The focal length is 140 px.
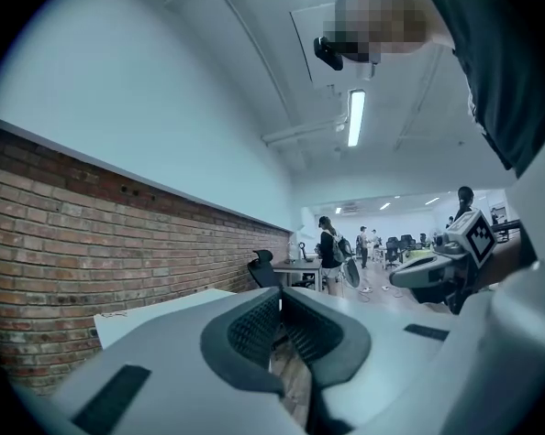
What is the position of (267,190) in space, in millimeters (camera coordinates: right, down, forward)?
(-76, -394, 2034)

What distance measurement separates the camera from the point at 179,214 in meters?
0.908

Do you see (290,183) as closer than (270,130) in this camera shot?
No

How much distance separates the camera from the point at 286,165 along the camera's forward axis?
3081 mm

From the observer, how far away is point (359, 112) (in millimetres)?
1454

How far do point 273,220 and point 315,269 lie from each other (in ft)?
3.164

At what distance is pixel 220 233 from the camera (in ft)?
4.191

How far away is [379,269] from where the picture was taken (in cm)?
381.2

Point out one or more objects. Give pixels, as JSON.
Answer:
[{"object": "table", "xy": [147, 312]}]

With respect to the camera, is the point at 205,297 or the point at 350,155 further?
the point at 350,155

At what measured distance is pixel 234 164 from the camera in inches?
53.28

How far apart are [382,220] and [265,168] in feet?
15.031

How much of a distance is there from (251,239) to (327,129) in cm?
191.4

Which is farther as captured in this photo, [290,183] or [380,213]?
[380,213]

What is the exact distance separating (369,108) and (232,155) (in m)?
2.384

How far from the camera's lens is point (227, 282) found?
1.255m

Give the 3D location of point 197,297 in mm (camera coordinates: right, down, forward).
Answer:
(-497, 520, 774)

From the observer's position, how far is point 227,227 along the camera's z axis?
1372 mm
